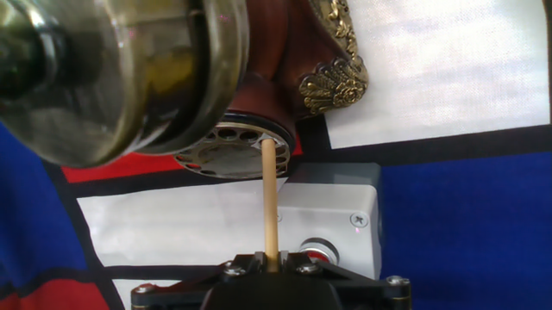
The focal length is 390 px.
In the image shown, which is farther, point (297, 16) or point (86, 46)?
point (297, 16)

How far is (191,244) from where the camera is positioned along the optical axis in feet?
1.43

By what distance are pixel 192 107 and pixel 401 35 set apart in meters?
0.24

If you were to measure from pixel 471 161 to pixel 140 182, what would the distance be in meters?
0.32

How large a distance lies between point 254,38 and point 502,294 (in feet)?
0.97

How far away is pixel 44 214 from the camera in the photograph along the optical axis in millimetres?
499

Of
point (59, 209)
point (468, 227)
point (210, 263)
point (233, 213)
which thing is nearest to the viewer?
point (468, 227)

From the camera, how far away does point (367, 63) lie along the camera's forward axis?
0.975ft

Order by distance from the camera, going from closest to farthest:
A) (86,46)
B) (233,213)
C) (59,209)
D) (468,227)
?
(86,46)
(468,227)
(233,213)
(59,209)

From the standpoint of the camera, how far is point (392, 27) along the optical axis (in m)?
0.28

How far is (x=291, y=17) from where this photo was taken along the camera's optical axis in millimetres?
243

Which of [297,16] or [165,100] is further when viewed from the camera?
[297,16]

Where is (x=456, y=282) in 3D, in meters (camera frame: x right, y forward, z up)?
(0.156, 0.343, -0.115)

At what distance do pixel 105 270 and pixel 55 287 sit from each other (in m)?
0.11

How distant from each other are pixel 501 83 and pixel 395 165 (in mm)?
96

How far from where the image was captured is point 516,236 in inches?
12.20

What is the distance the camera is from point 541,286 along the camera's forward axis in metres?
0.32

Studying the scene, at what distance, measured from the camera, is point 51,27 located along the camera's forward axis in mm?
63

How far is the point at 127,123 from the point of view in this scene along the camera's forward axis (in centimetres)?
6.7

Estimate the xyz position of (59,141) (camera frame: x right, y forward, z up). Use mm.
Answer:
(-42, 75, 2)

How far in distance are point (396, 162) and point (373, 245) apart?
0.08 m

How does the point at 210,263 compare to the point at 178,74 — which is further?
the point at 210,263

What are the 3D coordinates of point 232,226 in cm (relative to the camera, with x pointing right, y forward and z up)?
(-4.8, 40.5, -7.8)
